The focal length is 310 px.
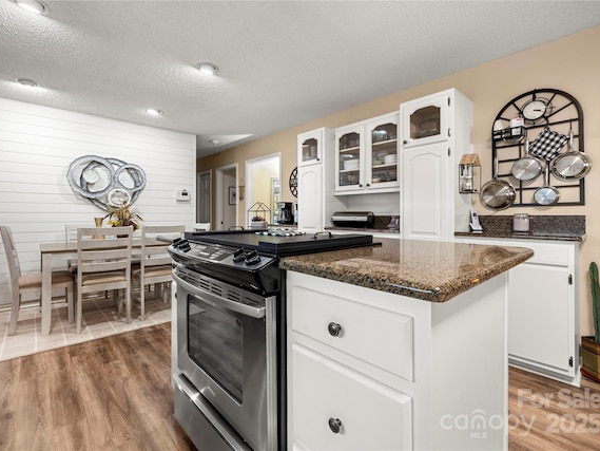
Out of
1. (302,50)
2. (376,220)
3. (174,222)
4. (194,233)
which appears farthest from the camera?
(174,222)

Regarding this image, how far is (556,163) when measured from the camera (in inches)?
95.1

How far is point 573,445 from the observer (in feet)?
4.90

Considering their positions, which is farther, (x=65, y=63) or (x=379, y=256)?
(x=65, y=63)

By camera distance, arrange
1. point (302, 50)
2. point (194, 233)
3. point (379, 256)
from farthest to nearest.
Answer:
point (302, 50) → point (194, 233) → point (379, 256)

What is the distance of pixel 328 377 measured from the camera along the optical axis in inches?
34.5

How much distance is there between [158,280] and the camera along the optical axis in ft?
10.5

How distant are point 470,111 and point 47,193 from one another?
15.7ft

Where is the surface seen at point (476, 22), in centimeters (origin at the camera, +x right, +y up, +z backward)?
(123, 142, -222)

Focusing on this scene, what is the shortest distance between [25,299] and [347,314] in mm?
4452

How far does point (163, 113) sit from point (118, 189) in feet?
4.06

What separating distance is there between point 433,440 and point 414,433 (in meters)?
0.05

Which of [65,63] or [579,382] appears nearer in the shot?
[579,382]

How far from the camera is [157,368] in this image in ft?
7.08

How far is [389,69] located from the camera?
2.90 metres

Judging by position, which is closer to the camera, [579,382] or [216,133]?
[579,382]

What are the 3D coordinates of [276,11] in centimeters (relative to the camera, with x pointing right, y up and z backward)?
(-16, 142, -206)

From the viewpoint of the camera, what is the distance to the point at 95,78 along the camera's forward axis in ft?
9.82

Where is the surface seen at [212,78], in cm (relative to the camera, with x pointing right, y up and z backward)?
(-87, 145, -305)

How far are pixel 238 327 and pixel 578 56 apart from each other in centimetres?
305

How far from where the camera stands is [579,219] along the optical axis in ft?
7.63

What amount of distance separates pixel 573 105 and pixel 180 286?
2975 millimetres

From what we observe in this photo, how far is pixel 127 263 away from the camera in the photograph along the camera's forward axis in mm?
2905
